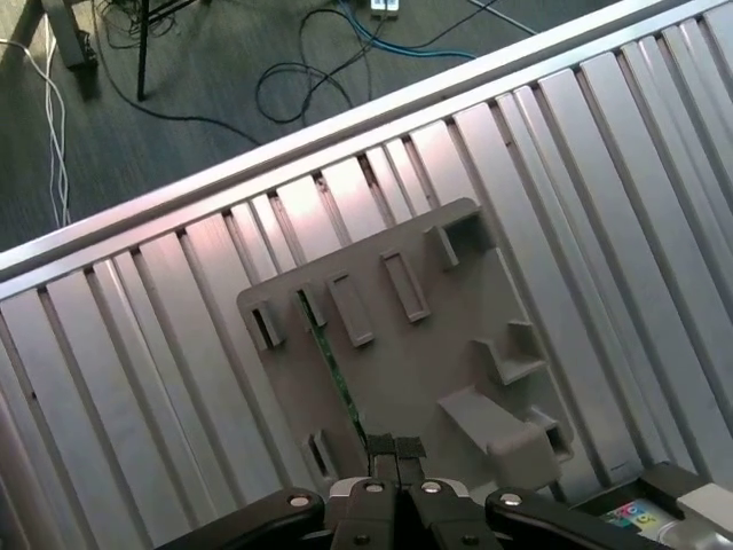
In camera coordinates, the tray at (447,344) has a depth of thirty-six centimetres.
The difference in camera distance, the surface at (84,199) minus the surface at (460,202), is eighty-two centimetres.
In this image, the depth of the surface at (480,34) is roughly one hundred twenty-four centimetres.
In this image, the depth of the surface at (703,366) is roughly thirty-eight centimetres.
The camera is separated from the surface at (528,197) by thirty-eight centimetres.
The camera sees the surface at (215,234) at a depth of thirty-seven centimetres.
